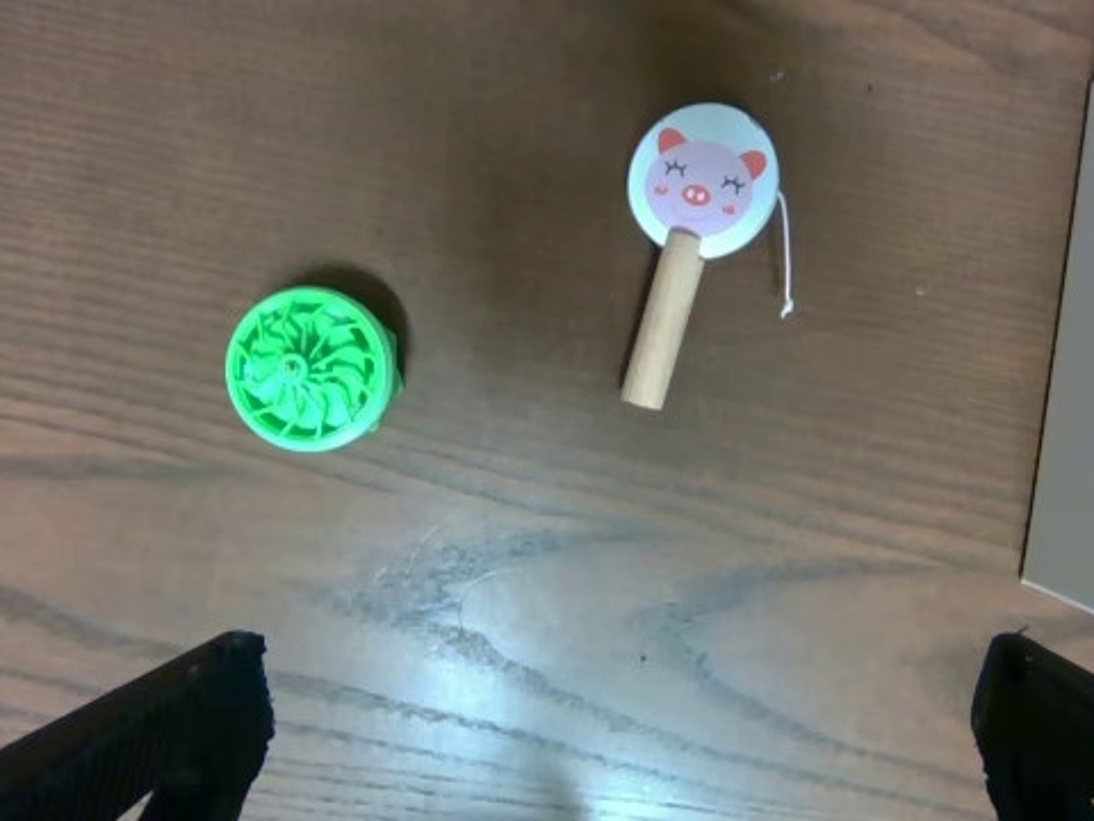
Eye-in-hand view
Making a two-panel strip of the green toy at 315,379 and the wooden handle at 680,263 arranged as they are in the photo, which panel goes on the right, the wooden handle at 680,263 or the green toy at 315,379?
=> the wooden handle
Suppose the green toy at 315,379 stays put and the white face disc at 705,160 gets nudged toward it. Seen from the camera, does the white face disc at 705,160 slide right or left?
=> left
